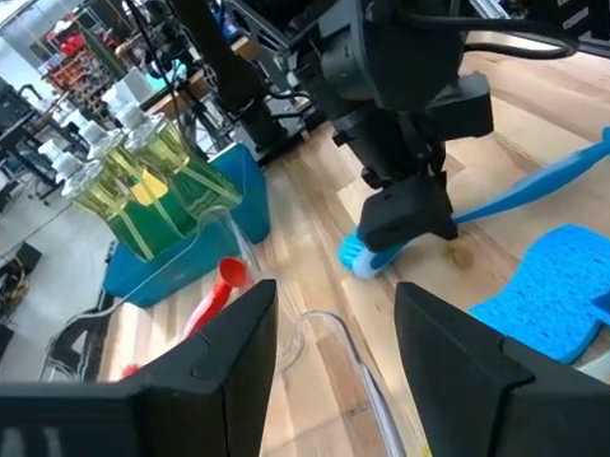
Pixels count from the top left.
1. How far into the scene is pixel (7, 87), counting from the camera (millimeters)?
4499 mm.
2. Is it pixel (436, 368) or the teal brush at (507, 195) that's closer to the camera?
Pixel (436, 368).
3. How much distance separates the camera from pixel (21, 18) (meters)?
4.351 m.
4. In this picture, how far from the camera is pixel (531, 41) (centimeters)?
53.7 cm.
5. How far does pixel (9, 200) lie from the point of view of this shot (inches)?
188.4 in.
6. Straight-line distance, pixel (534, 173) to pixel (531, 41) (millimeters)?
259 mm.
